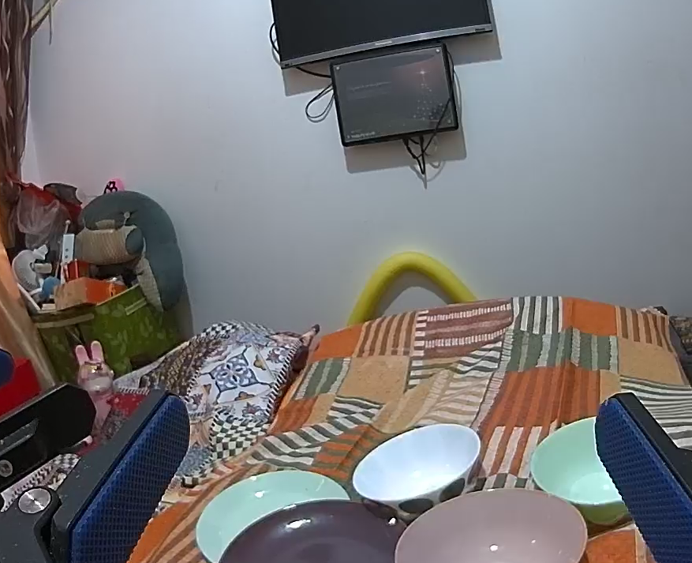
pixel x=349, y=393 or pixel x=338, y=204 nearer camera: Pixel x=349, y=393
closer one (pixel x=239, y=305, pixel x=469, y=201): Pixel x=469, y=201
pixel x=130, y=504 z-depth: 0.09 meters
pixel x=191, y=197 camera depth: 1.84 meters
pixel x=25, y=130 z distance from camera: 1.88 meters
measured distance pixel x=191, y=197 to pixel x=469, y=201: 1.06 meters
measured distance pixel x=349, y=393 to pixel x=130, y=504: 0.80 meters
